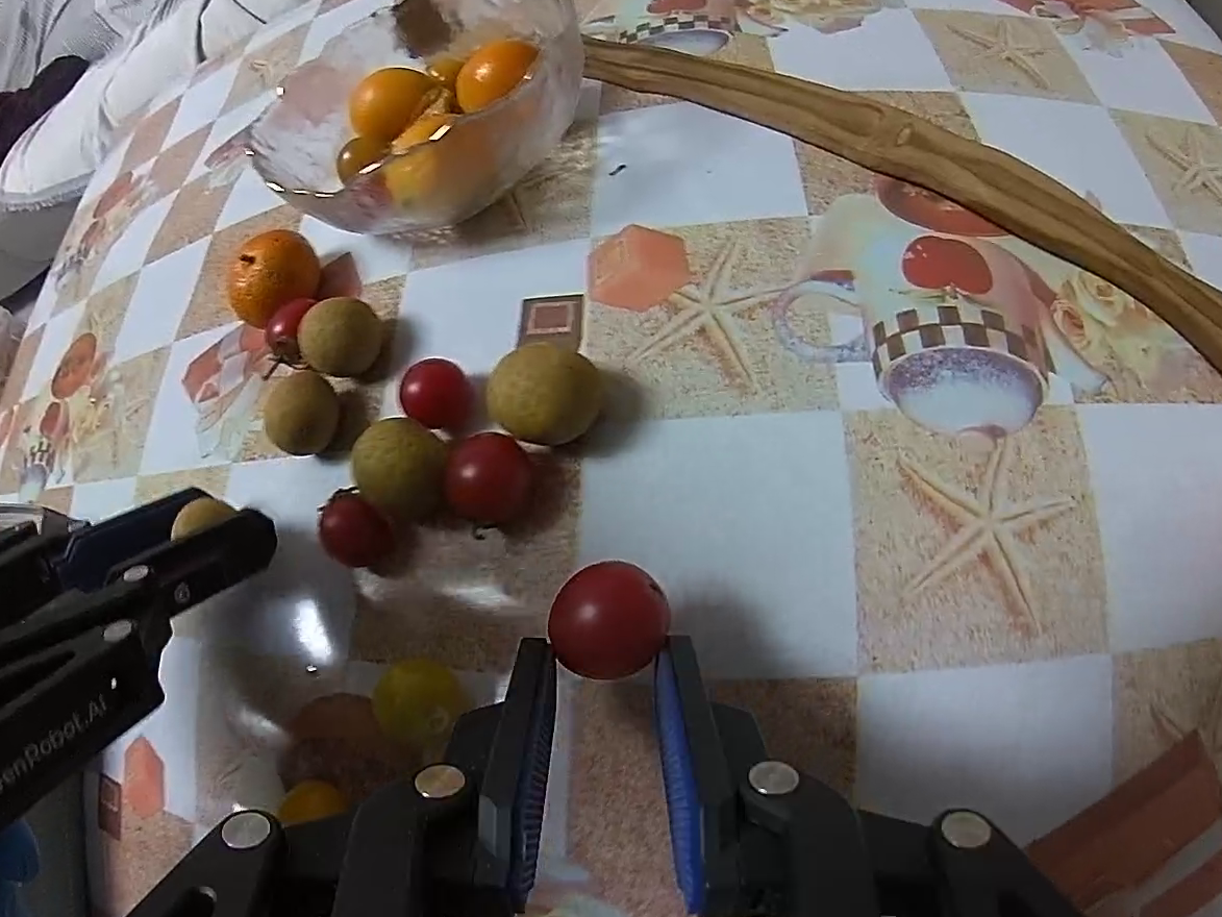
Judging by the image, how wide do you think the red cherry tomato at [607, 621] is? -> approximately 23 millimeters
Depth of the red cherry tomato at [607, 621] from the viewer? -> approximately 114 millimeters
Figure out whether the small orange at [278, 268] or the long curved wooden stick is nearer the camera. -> the long curved wooden stick
